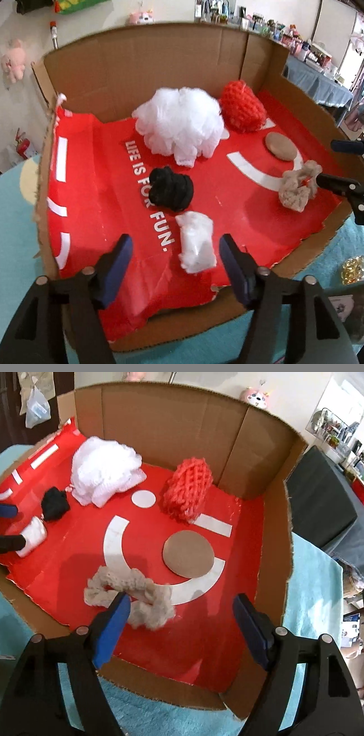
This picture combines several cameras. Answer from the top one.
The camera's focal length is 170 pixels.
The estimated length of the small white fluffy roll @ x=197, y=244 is 4.8cm.
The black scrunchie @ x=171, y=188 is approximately 4.0cm in width.
